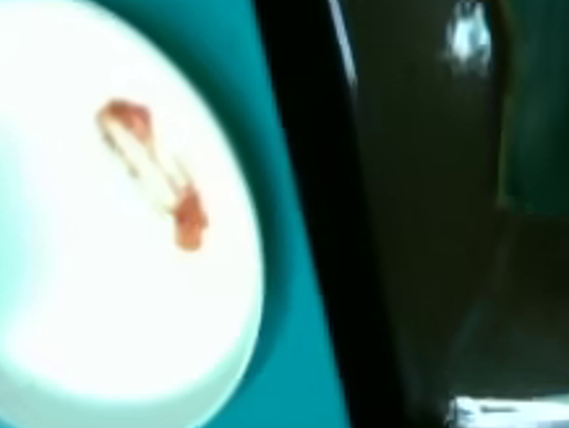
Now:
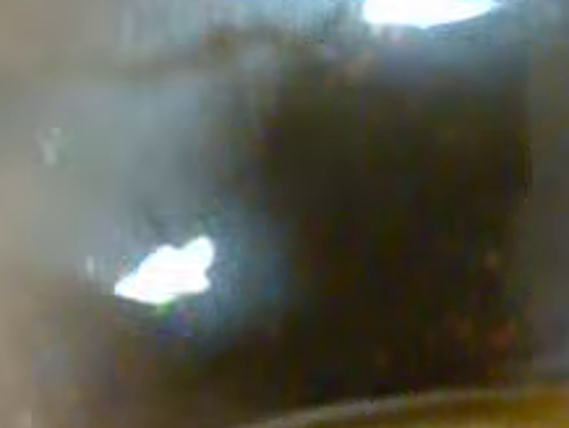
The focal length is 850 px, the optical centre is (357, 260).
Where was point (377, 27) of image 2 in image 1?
out of view
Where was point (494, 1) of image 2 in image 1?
out of view
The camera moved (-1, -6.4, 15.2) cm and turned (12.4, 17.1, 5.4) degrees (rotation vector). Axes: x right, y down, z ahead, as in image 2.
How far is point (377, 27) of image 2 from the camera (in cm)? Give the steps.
Match in image 1: out of view, so can't triangulate
Depth ≈ 9.4 cm
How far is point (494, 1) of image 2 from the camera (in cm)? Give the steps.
Match in image 1: out of view, so can't triangulate
Depth ≈ 9.4 cm
